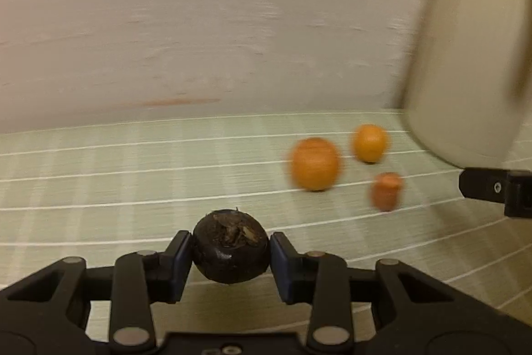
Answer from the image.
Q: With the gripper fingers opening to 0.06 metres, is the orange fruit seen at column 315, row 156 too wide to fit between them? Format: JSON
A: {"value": false}
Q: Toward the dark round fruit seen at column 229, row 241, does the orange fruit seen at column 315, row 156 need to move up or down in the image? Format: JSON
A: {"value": "down"}
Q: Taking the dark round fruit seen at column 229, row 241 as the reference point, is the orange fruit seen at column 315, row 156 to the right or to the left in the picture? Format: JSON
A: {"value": "right"}
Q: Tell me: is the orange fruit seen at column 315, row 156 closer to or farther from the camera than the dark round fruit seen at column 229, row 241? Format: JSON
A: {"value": "farther"}
